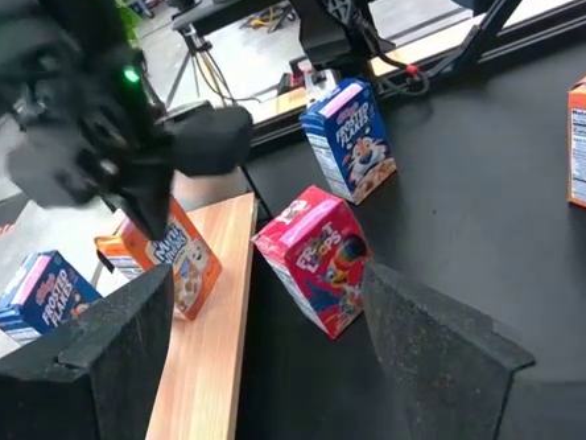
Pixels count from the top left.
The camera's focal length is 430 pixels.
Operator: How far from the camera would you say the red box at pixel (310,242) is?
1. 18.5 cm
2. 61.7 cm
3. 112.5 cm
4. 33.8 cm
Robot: 4.
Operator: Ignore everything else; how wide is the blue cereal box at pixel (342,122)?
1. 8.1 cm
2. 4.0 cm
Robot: 1.
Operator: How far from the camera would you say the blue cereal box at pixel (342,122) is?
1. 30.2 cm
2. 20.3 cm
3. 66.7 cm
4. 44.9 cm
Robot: 4.
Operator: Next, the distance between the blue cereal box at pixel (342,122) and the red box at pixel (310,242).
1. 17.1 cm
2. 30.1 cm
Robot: 1.
